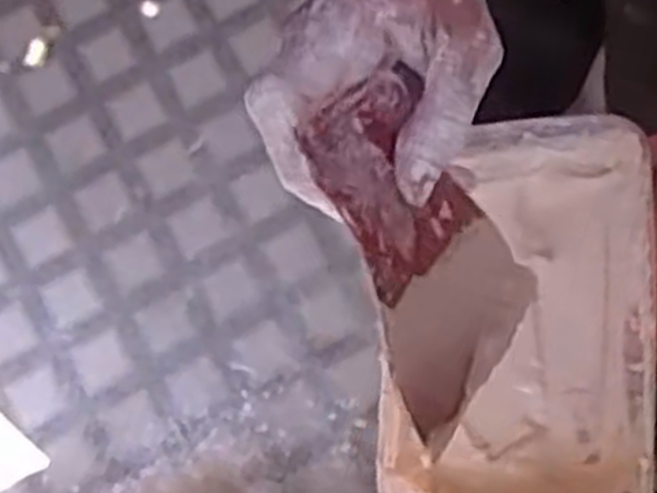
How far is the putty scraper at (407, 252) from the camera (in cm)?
34.5
